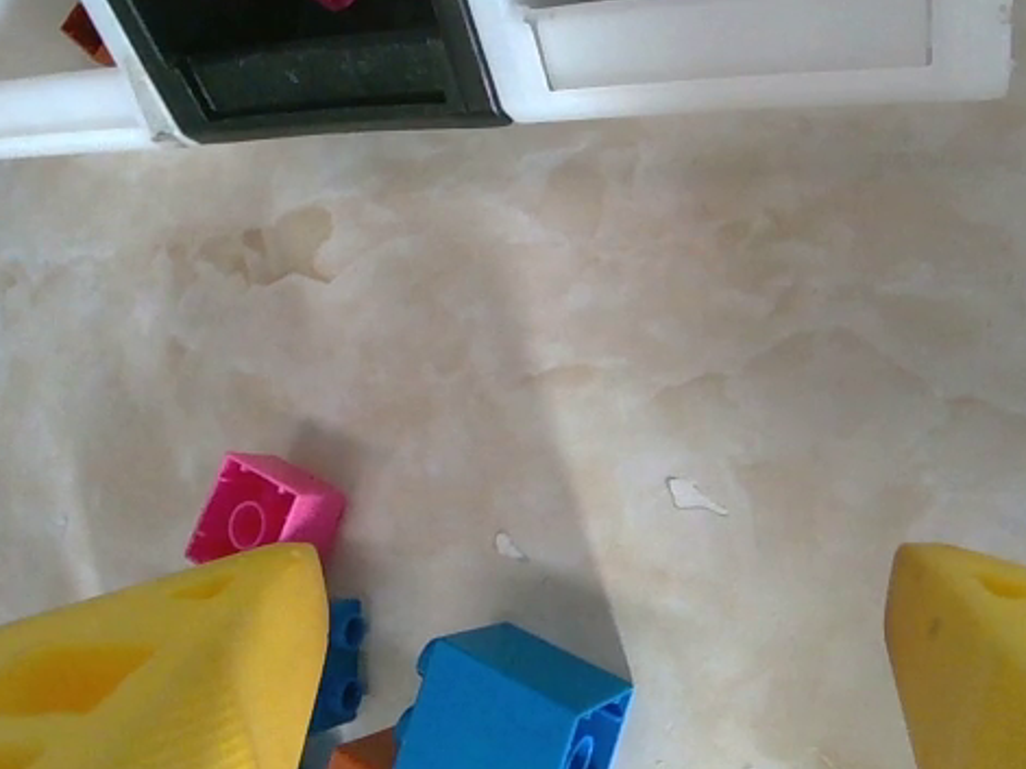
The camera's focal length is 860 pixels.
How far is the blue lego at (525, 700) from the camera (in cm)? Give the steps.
True size ≈ 4.8 cm
Opposite edges: (417, 700), (628, 700)
Size in the image = 628 - 417 = 211 px
Distance = focal length * true size / size in the image = 860 * 4.8 / 211 = 19.6 cm
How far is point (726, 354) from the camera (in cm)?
21.6
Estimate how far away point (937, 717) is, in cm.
8.2
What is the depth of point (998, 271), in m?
0.195
